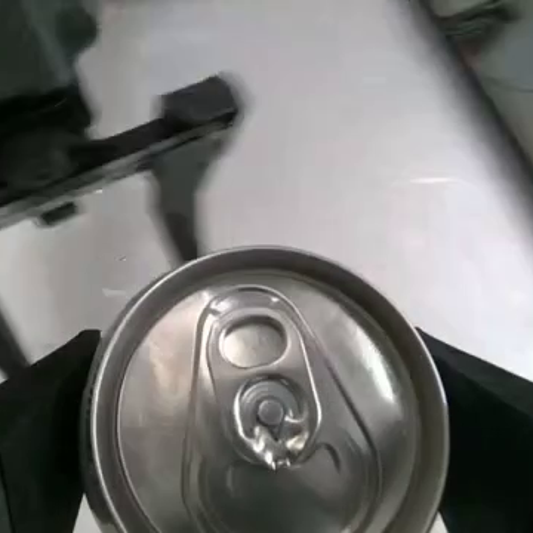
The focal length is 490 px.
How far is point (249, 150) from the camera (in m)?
0.416
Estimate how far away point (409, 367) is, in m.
0.087
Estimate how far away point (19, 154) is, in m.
0.181
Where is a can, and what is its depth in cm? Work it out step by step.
Position in the image: (264, 424)
Opposite edges: (86, 390), (441, 390)
Size in the image = 441 − 86 = 355 px
Actual size ≈ 6.1 cm
Depth = focal length × actual size / size in the image = 490 × 6.1 / 355 = 8.4 cm
